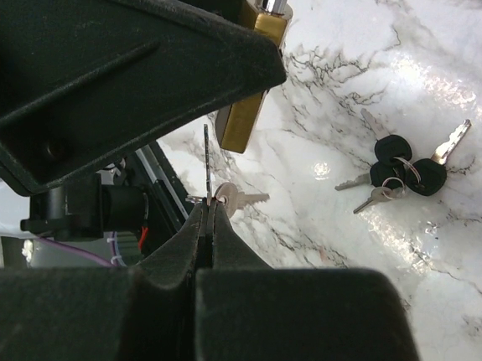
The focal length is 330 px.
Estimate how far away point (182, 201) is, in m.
0.413
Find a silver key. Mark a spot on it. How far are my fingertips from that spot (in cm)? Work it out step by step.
Where the fingertips would meet: at (210, 211), depth ≈ 14.9 cm
Silver key: at (441, 155), depth ≈ 21.4 cm
Ahead = object depth - fingertip depth = 21.4 - 14.9 = 6.5 cm
Right of the fingertips ≈ 14.8 cm
Down from the fingertips ≈ -2.8 cm
Total distance = √(ahead² + right² + down²) = √(6.5² + 14.8² + (-2.8)²) = 16.4 cm
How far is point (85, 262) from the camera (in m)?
0.598
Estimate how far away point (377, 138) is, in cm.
24.4
